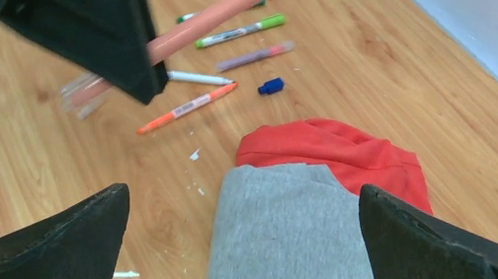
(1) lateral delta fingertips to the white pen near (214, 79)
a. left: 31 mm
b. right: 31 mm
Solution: a.
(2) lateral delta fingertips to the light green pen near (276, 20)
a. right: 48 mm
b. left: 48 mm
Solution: a.
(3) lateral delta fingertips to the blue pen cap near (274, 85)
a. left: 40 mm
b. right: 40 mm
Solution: b.
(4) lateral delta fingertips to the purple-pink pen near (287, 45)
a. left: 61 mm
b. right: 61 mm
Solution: b.
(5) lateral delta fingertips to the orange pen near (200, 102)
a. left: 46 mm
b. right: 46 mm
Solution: a.
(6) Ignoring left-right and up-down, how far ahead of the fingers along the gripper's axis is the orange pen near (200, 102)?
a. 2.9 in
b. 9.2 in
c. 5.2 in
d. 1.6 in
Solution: b.
